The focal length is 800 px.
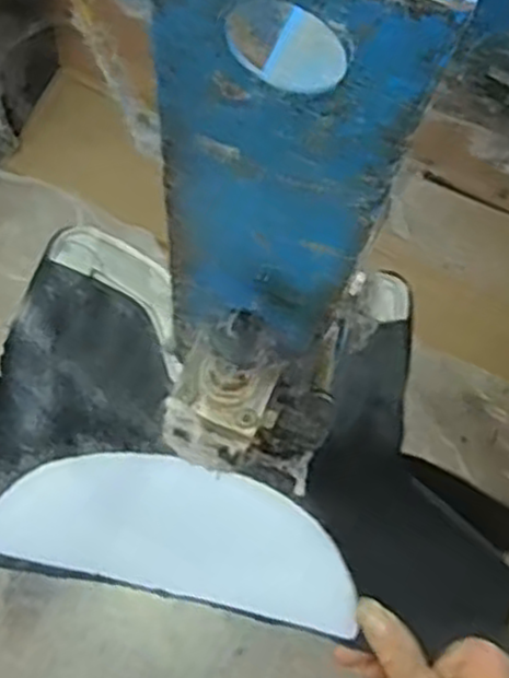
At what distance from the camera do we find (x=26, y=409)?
482mm

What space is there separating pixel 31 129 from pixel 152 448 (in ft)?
1.273

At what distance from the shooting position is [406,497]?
440 mm

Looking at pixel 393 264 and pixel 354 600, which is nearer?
pixel 354 600

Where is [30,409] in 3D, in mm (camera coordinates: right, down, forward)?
(-132, 40, 482)

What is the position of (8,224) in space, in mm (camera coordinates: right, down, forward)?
(-222, -104, 710)

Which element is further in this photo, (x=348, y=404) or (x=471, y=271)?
(x=471, y=271)

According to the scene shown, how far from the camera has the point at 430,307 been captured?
748mm

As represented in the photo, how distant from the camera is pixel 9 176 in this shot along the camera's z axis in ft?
2.297

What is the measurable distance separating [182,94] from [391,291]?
30.8 centimetres

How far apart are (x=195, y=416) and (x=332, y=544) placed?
187 millimetres

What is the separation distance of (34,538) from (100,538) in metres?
0.037

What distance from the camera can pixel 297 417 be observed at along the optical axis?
339 mm

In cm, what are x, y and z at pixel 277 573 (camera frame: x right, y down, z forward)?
(1.3, 12.9, 47.4)

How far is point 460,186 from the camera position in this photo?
2.003 ft

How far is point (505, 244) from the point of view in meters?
0.668

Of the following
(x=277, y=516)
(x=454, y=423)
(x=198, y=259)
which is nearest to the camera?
(x=198, y=259)

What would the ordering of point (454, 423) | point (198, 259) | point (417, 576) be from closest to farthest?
1. point (198, 259)
2. point (417, 576)
3. point (454, 423)

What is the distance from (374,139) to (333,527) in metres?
0.332

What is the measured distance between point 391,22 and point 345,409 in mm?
353

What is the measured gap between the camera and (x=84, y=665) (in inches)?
24.80

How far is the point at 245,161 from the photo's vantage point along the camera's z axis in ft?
0.623

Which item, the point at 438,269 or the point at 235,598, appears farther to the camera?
the point at 438,269
